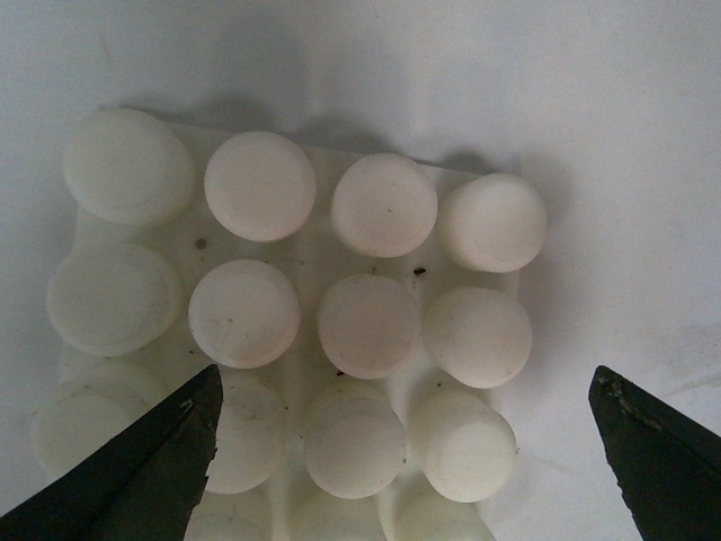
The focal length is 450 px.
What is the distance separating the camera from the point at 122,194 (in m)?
0.110

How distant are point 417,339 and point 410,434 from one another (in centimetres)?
3.5

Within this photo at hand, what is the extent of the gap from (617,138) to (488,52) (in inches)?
2.08

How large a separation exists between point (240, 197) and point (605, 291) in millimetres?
122

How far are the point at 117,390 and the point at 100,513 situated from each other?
57 millimetres

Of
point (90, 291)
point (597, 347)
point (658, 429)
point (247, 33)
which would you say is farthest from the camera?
point (597, 347)

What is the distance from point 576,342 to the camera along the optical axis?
0.150 meters

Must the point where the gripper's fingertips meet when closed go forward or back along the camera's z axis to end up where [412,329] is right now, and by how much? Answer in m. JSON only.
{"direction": "forward", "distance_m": 0.020}

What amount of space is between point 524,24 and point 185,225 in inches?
4.85

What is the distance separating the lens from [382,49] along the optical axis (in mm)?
137

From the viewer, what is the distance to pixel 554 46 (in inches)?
5.72

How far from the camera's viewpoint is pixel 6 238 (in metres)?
0.121

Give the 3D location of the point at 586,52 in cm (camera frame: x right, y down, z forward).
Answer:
(7.5, -7.4, 14.7)

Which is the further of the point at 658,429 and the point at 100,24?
the point at 100,24

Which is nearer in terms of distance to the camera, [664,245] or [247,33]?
[247,33]

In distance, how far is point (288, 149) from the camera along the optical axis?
0.111 m

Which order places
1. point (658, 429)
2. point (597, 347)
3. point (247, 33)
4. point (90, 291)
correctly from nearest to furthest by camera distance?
point (658, 429)
point (90, 291)
point (247, 33)
point (597, 347)

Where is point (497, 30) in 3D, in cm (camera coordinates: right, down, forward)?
(4.4, -7.8, 14.2)

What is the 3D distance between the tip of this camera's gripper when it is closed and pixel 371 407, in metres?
0.026

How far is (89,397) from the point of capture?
110mm

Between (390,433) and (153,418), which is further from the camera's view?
(390,433)

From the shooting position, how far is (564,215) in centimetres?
14.8

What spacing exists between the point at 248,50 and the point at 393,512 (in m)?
0.147

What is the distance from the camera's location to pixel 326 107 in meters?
0.134

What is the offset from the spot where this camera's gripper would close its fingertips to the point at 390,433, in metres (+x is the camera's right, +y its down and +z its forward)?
(0.000, 0.020, 0.021)

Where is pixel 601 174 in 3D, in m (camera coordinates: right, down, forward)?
(0.081, -0.034, 0.149)

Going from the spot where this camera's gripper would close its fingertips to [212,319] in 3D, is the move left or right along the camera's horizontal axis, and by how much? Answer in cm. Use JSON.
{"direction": "left", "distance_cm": 4.4}
